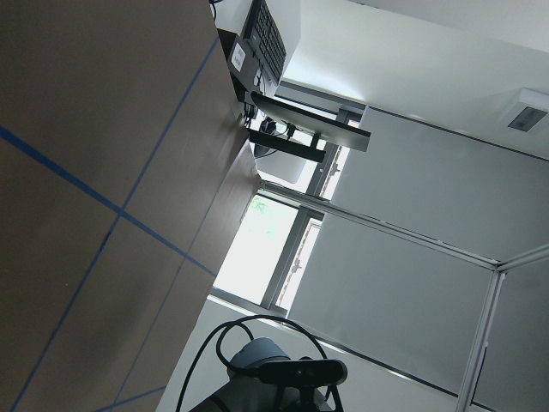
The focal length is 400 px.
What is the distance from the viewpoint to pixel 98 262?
0.67 meters

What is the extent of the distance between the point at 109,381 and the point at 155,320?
6.08 inches

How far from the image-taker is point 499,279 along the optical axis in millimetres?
1927

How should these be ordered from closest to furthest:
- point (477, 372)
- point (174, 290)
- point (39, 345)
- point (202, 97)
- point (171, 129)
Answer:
point (39, 345)
point (171, 129)
point (202, 97)
point (174, 290)
point (477, 372)

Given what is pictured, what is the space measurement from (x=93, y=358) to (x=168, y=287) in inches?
9.09

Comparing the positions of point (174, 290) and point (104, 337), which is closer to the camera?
point (104, 337)

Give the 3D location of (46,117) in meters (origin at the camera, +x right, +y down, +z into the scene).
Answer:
(-0.274, -0.109, 0.478)

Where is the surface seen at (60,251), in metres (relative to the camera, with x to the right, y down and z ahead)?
(-0.309, 0.064, 0.574)

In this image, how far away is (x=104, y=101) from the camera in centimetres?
56.1

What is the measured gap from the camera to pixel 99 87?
1.783 ft

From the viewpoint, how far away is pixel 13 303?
0.52m

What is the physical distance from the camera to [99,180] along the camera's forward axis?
60.9 cm

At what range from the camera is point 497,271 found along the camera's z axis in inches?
76.80

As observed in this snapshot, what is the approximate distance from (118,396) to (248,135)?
0.74m

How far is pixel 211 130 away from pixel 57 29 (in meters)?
0.47

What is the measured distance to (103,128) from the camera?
1.893 feet

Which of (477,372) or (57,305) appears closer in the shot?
(57,305)

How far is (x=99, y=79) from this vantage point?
1.761 ft

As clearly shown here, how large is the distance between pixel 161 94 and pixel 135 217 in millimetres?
225

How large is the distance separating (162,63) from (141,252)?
0.36 m

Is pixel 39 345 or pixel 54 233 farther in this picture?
pixel 39 345

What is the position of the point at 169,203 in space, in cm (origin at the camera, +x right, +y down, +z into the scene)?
(-21.9, -0.8, 83.1)

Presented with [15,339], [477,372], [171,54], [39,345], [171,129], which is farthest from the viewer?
[477,372]
